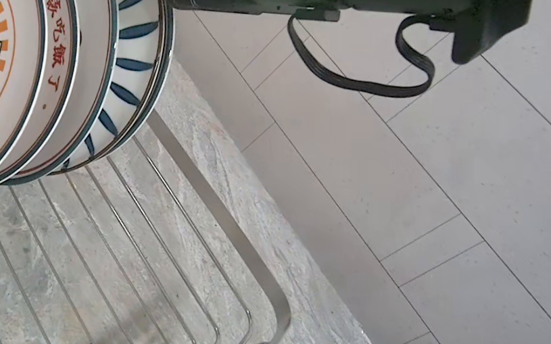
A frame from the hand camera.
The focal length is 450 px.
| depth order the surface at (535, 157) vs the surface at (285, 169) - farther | The surface at (285, 169). |
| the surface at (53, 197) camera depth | 37 centimetres. |
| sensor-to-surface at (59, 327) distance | 32 centimetres. |
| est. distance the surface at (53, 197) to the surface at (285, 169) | 45 centimetres. |
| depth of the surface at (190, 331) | 40 centimetres. |
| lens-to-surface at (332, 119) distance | 73 centimetres. |
